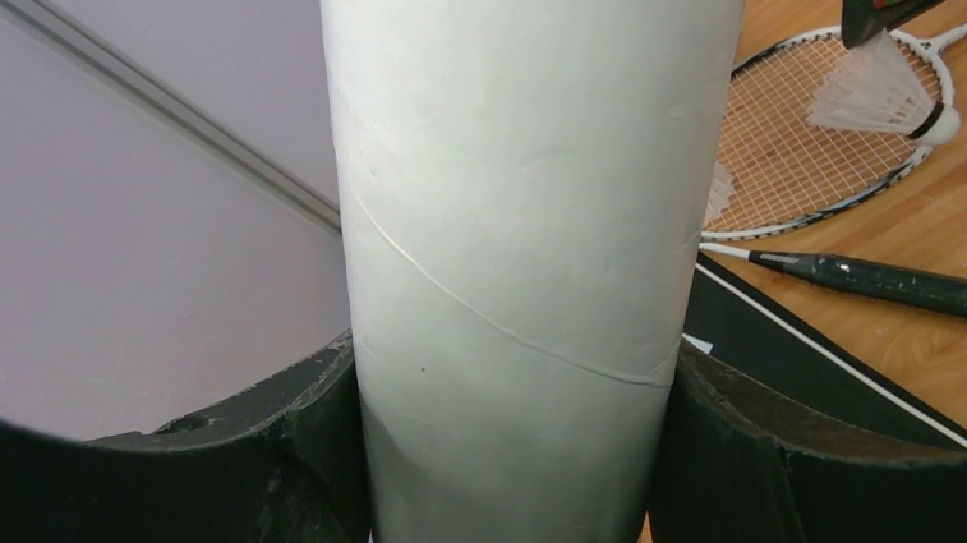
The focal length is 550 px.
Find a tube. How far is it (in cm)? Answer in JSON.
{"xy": [530, 55], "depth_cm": 6.2}
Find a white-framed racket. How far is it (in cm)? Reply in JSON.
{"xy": [801, 169], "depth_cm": 44.1}
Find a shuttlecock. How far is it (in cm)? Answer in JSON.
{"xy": [873, 99], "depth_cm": 33.3}
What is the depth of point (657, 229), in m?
0.074
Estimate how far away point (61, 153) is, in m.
0.495
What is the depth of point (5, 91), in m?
0.484
